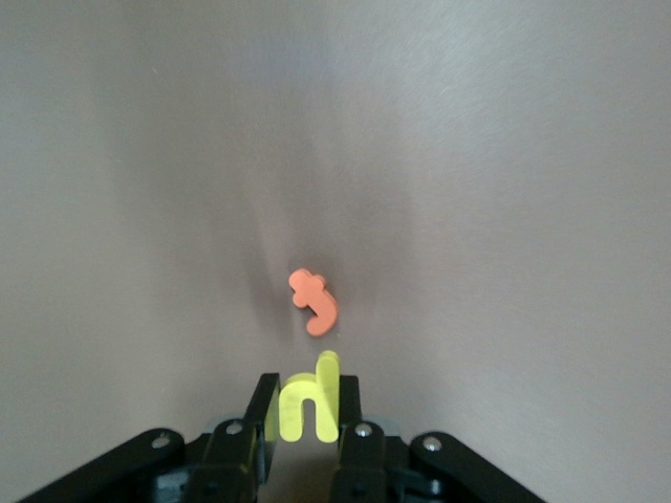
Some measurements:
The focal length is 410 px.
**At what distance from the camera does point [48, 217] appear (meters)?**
Around 0.201 meters.

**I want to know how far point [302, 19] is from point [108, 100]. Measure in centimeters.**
Around 9.9 centimeters.

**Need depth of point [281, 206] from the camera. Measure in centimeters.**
Around 18.8 centimeters.

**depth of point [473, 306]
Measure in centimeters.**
Around 18.4 centimeters.

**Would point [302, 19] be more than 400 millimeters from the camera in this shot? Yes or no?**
No.

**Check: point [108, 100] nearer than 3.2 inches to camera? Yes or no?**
No.

